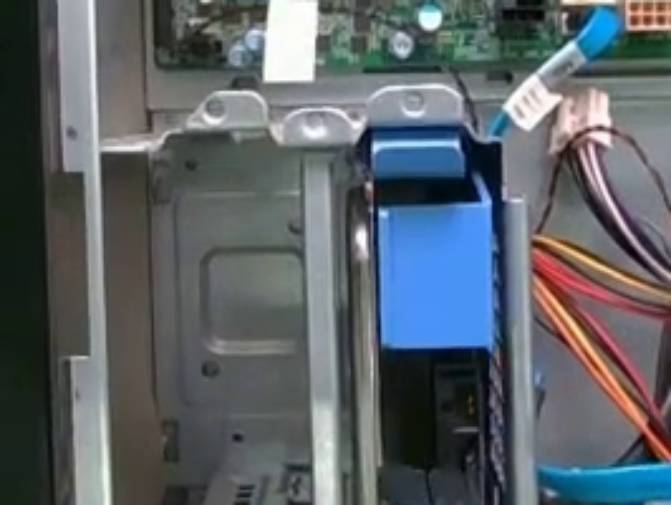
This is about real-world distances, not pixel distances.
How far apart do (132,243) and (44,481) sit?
148 mm

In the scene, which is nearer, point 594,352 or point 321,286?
point 321,286

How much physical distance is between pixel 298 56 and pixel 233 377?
0.432ft

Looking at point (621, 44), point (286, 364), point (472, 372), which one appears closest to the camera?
point (472, 372)

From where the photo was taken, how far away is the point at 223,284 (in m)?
0.344

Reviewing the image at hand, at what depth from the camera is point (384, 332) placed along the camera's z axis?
0.185m

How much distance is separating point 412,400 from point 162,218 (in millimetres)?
171

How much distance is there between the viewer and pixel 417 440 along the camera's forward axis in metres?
0.192

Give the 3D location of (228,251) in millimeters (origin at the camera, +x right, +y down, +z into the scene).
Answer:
(-36, -1, 342)

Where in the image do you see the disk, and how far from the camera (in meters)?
(442, 266), 0.184 meters

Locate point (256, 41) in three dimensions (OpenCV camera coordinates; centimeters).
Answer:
(-2.5, -6.7, 31.1)

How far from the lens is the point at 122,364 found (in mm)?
300

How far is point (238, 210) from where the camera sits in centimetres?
34.0

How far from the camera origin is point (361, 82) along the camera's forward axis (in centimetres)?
32.2

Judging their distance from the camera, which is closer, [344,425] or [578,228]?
[344,425]

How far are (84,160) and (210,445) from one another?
0.635 feet

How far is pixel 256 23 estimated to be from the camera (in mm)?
316

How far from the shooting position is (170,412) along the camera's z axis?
34.8 centimetres
